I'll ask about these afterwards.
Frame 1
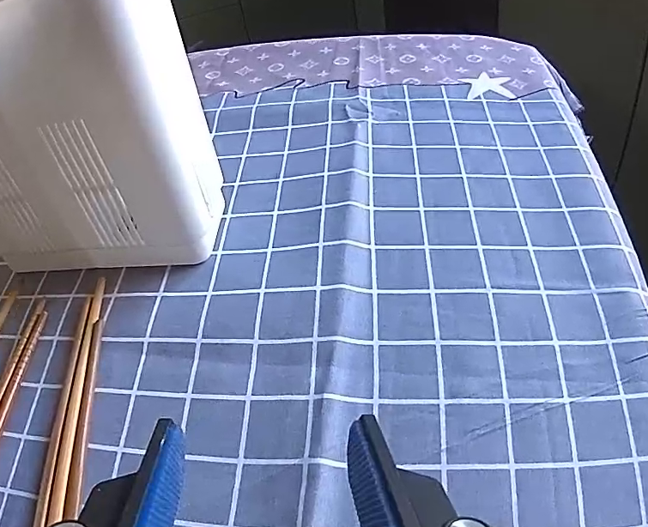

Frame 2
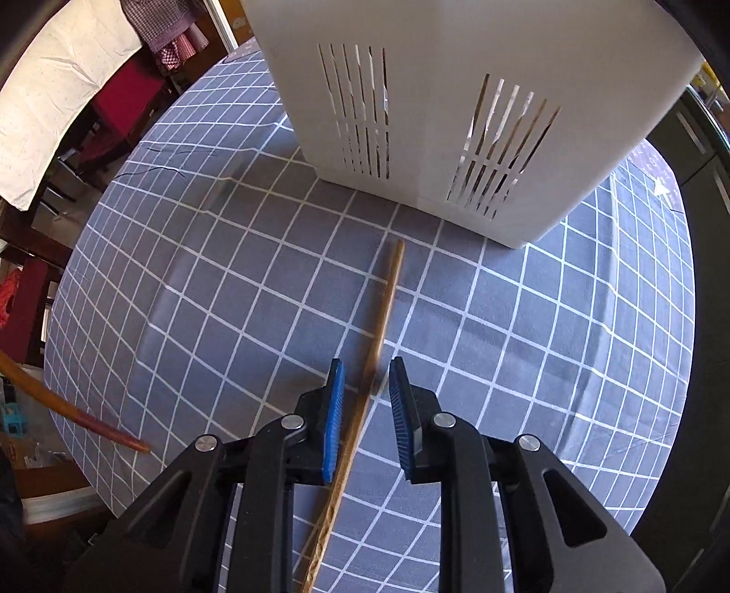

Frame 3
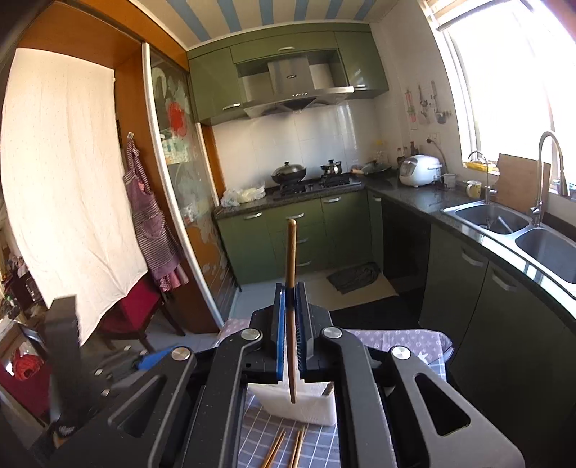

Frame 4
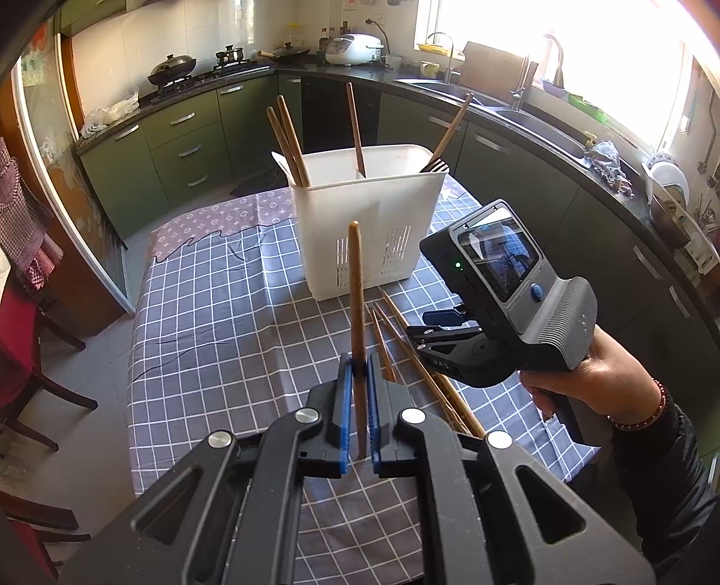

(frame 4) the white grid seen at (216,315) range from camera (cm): 30.5
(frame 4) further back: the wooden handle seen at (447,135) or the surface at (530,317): wooden handle seen at (447,135)
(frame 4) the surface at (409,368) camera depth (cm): 28.1
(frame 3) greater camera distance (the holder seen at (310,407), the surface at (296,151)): surface at (296,151)
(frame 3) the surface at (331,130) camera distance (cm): 203.1
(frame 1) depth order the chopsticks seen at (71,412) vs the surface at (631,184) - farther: surface at (631,184)
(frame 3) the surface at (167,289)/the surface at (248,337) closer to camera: surface at (248,337)
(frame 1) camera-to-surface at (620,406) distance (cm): 18.6
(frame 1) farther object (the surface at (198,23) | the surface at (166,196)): surface at (198,23)
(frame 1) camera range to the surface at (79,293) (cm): 25.7
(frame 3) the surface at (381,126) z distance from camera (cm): 193.2
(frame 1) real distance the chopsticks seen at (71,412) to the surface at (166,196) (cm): 10.4
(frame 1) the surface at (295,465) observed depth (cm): 18.6
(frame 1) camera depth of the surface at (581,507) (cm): 16.2
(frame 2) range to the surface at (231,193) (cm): 16.3
